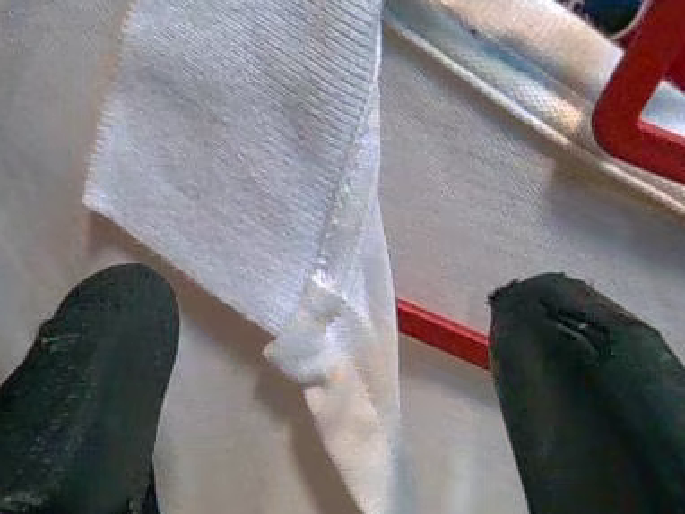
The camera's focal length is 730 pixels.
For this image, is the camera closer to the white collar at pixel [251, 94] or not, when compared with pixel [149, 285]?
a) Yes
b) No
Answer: b) No
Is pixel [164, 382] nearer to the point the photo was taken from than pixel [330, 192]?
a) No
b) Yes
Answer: b) Yes
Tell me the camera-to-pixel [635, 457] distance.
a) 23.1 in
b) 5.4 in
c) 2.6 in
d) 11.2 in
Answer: c) 2.6 in
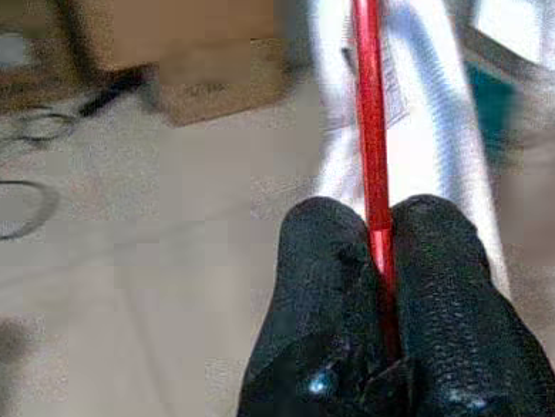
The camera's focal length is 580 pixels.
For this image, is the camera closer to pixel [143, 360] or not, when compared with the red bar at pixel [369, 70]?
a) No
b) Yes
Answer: a) No
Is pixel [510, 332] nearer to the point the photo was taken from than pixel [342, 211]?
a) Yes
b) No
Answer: a) Yes
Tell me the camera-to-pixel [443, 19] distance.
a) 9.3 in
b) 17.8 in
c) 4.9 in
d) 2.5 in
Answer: c) 4.9 in
